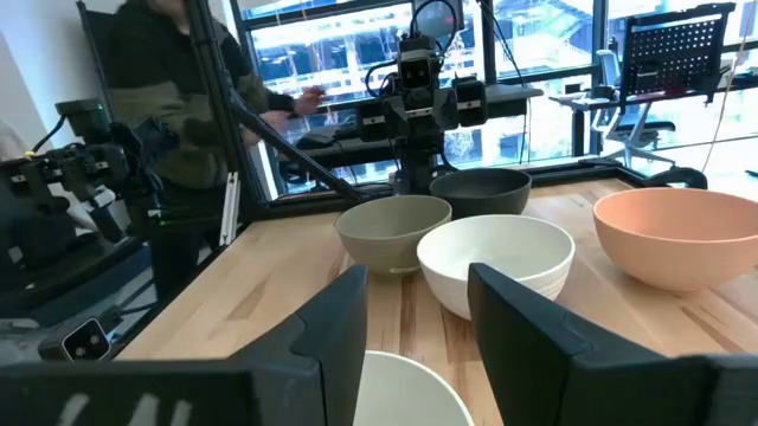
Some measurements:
the black bowl at [503, 199] left/right of gripper	right
gap fingertips the white bowl at [516, 243]	0.347 m
the black bowl at [503, 199] forward offset from fingertips along the gripper's pointing direction	0.396 m
